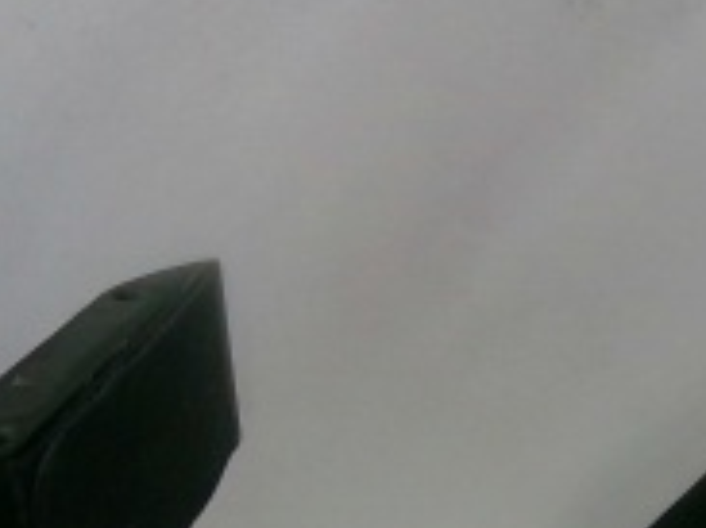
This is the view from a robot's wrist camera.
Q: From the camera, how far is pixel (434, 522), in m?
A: From the lens, pixel (434, 522) is about 0.250 metres away.
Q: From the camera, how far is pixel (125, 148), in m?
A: From the lens, pixel (125, 148) is about 0.232 metres away.
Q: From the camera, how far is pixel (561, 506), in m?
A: From the lens, pixel (561, 506) is about 0.241 metres away.
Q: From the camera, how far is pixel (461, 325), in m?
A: From the lens, pixel (461, 325) is about 0.230 metres away.
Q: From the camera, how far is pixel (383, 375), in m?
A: From the lens, pixel (383, 375) is about 0.239 metres away.
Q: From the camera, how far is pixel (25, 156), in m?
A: From the lens, pixel (25, 156) is about 0.237 metres away.
